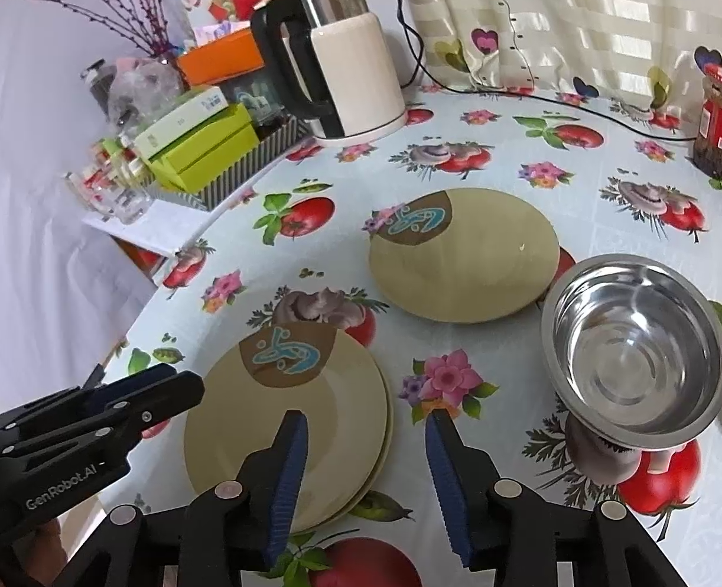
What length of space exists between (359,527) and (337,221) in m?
0.280

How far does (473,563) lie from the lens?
5.6 centimetres

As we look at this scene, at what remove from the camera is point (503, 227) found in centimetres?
28.0

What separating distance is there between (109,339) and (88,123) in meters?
0.693

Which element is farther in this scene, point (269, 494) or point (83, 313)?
point (83, 313)

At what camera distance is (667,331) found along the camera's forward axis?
0.171 m

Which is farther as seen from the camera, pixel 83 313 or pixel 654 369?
pixel 83 313

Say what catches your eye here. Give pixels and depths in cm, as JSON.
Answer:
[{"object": "steel bowl", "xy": [636, 349], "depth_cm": 18.7}, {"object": "electric kettle", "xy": [339, 71], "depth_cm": 40.0}]

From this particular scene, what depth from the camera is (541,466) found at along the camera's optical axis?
16.8cm

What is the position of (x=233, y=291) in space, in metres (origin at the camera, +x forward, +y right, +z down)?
(0.346, -0.126, -0.003)

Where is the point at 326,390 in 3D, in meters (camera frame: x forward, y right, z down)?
(0.232, -0.023, 0.063)

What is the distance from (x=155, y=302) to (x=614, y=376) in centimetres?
45.3

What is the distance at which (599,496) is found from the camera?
144mm

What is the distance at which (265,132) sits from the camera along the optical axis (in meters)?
0.550

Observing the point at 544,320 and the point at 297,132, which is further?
the point at 297,132

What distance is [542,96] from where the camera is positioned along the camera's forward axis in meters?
0.456

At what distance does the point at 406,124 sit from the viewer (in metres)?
0.486

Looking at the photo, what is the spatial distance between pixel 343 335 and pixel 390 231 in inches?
4.26
